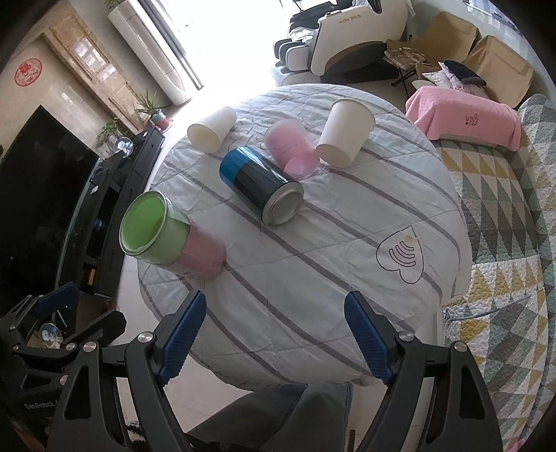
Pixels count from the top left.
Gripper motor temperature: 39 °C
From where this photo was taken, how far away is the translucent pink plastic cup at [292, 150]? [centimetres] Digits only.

25.7

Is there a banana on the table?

No, there isn't.

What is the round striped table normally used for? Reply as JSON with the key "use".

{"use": "holding food, drinks and other items"}

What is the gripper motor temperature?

The gripper motor temperature is 39 °C.

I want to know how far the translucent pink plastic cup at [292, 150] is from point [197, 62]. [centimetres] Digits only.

285.6

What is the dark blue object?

A cup

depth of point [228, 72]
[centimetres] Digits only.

212.8

